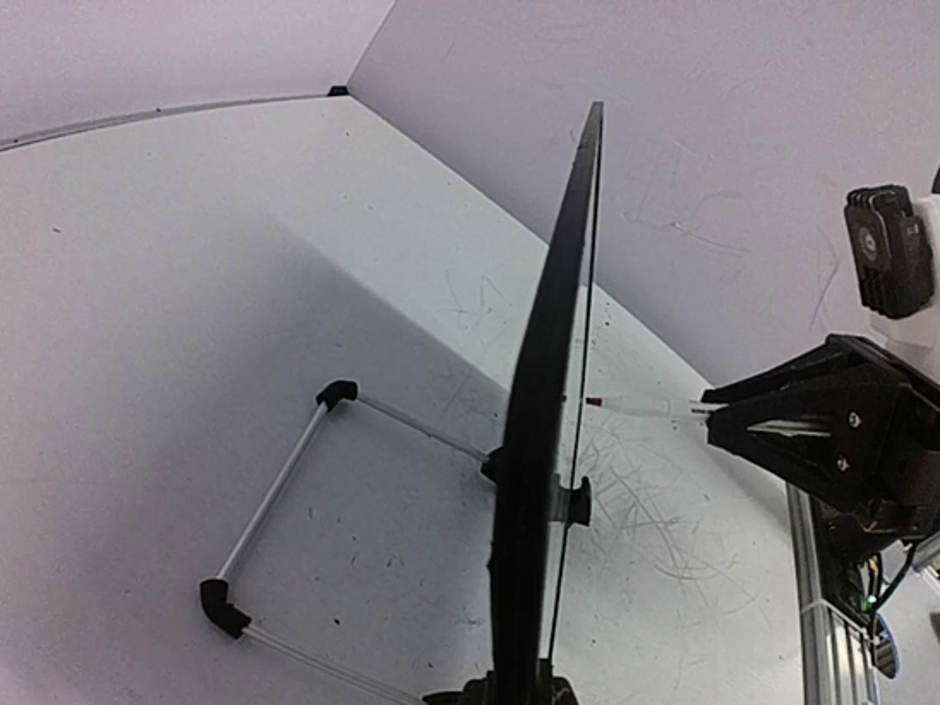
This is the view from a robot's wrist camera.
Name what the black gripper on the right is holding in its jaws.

A thin clear tube with a red tip

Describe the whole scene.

A white, scuffed work surface holds a frame made of pale rods joined by black corner pieces. A long dark blade-like piece rises through the middle of the view, and a black robotic gripper reaches in from the right. Plain pale walls stand behind the surface.

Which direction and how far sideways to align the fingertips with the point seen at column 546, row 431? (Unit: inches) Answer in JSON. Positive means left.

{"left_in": -0.1}

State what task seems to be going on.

A robot seems to be putting together or handling a frame of rods and corner connectors.

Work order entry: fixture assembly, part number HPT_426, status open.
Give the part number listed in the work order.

HPT_426

